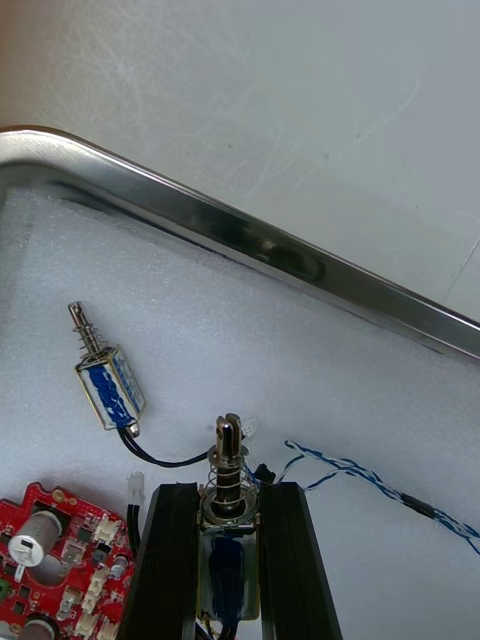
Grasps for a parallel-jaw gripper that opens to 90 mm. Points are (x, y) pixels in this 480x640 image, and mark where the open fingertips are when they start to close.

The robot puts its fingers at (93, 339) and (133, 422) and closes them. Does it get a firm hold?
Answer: No

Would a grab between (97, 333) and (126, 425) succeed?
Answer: No

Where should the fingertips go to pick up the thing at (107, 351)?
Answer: [[70, 399], [157, 364]]

